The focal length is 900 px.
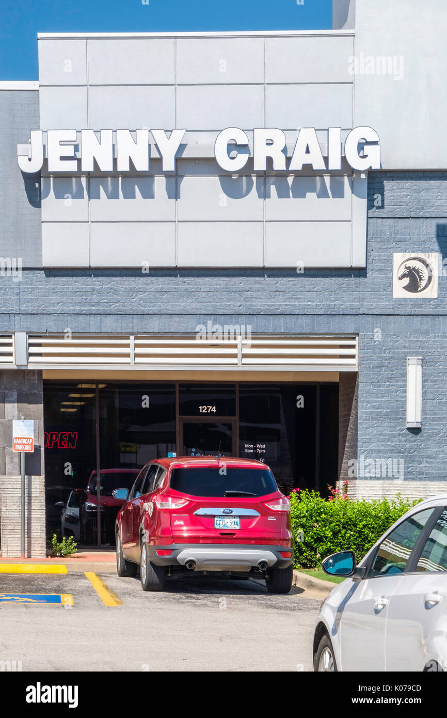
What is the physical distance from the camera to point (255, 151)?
16.0m

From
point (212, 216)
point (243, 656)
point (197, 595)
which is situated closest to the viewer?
point (243, 656)

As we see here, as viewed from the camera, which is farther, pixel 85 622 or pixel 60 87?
pixel 60 87

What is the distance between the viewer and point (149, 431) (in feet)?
59.8

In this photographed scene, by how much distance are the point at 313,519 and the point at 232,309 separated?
4.32m

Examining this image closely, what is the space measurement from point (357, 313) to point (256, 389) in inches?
123

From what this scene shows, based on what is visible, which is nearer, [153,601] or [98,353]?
[153,601]

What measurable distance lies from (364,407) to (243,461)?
5.32 metres

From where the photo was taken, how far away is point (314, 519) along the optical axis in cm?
1395

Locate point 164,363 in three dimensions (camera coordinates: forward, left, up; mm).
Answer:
(16453, 1071, -80)

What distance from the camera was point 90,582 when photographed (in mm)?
12453

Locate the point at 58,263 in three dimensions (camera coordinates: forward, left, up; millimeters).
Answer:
(16234, 2975, 1718)

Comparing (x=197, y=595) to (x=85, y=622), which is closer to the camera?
(x=85, y=622)

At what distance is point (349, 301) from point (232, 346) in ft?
7.46

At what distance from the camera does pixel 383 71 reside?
1644 cm

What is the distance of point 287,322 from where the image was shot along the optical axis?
53.6 feet

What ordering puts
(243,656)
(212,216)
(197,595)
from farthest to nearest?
(212,216) → (197,595) → (243,656)

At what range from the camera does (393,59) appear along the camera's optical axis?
1642 cm

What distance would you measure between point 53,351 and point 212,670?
10.3 metres

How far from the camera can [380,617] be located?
449 centimetres

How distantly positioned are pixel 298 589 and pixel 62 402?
24.7 ft

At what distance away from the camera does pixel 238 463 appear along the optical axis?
1122 centimetres

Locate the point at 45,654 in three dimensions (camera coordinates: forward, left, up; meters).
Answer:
(7.15, 1.42, -2.35)
